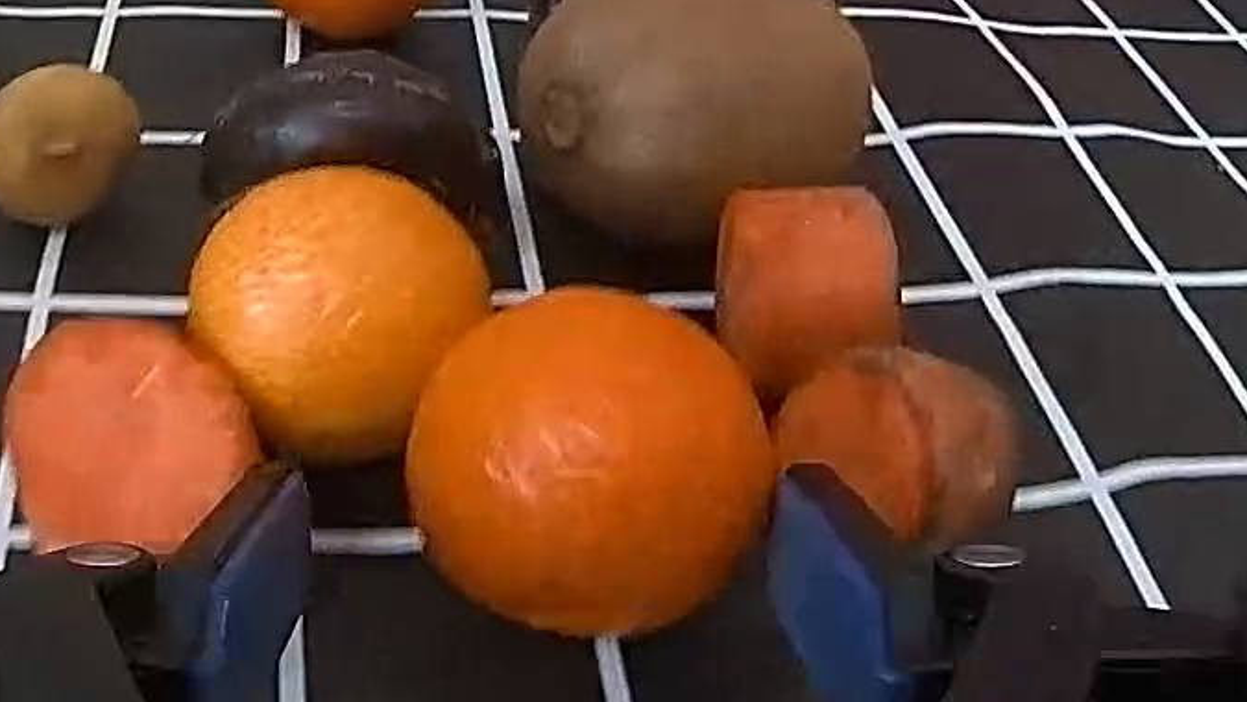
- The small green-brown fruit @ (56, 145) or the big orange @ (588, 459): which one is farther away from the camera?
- The small green-brown fruit is farther.
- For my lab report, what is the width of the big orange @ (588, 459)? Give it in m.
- 0.041 m or so.
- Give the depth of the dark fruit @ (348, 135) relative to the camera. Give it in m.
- It's 0.195 m away.
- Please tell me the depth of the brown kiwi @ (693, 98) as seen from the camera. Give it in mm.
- Roughly 212 mm from the viewpoint.
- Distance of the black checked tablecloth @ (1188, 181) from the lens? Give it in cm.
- Estimated at 26.7 cm.
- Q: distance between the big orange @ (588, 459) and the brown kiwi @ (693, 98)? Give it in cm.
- approx 8.0 cm
